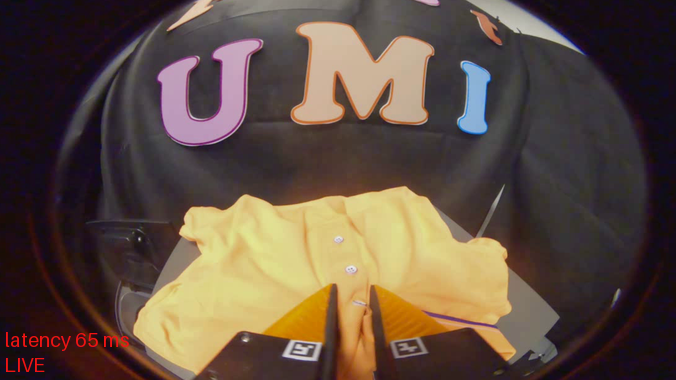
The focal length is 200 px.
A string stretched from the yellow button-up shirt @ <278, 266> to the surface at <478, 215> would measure 85 cm.
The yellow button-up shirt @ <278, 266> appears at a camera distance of 16 cm.
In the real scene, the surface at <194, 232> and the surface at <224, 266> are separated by 8 cm, point to point.
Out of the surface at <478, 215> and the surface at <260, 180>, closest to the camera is the surface at <260, 180>.
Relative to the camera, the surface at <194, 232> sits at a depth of 19 cm.
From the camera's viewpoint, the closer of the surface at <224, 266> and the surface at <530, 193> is the surface at <224, 266>.
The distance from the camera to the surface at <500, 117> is 47 cm.
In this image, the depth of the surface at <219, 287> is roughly 13 cm.
